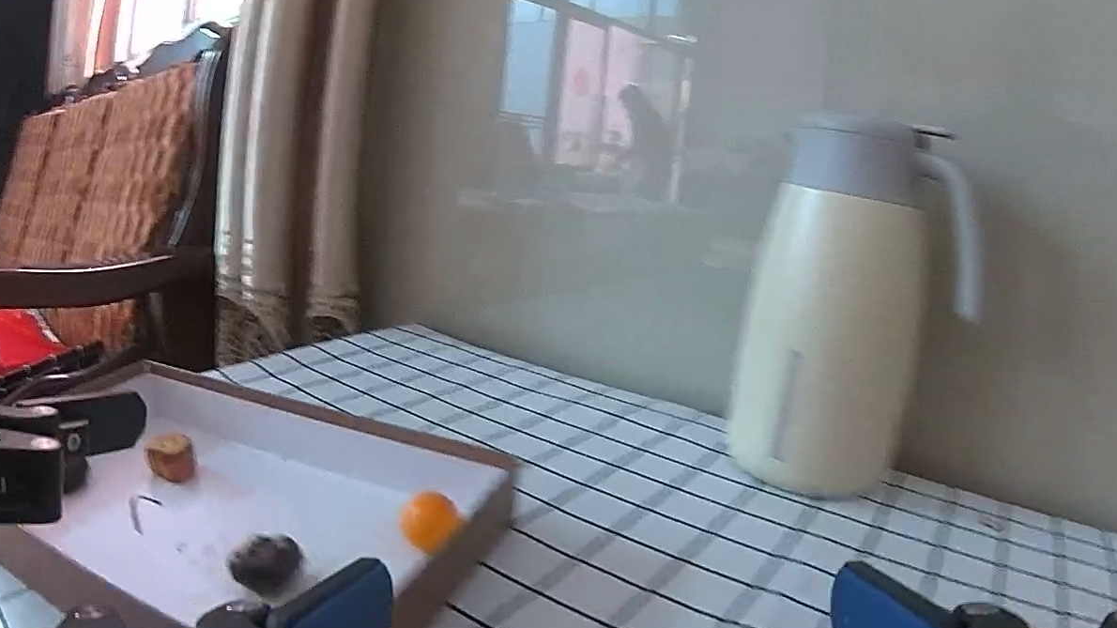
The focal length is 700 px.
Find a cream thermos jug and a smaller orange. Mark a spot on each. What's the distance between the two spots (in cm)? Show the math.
Cream thermos jug: pixel (827, 354), depth ≈ 46.0 cm
Smaller orange: pixel (425, 511), depth ≈ 36.7 cm
Offset across the image ≈ 26.3 cm
Depth offset = 46.0 - 36.7 = 9.3 cm
Total distance = √(offset across the image² + depth offset²) = √(26.3² + 9.3²) = 27.9 cm
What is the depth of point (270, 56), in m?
0.67
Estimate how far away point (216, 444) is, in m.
0.45
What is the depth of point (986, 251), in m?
0.49
